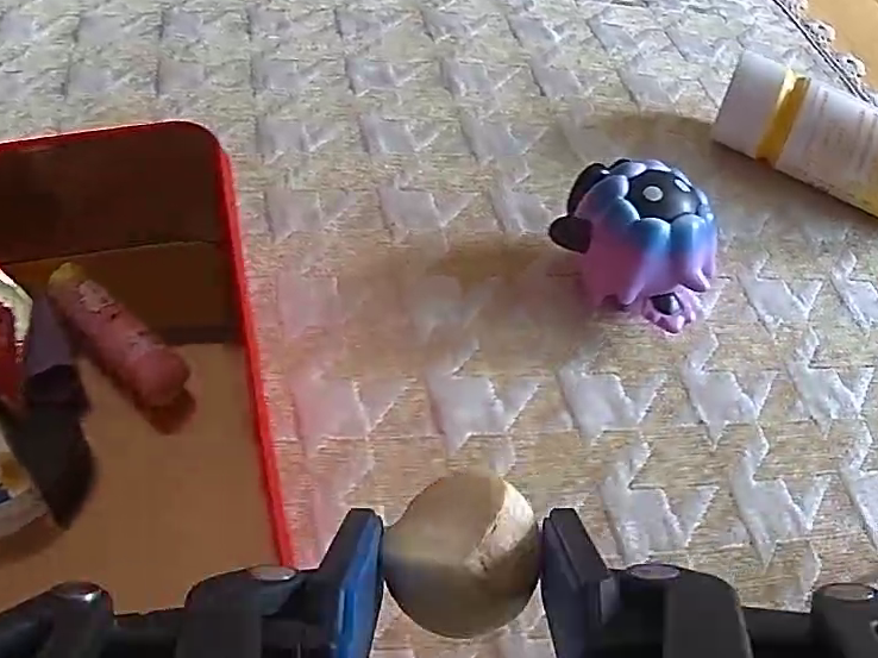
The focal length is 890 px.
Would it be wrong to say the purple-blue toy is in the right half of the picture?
No.
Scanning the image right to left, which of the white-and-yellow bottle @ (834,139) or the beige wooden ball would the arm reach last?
The beige wooden ball.
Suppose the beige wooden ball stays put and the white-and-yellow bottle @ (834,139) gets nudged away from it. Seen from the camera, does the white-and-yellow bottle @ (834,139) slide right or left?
Right.
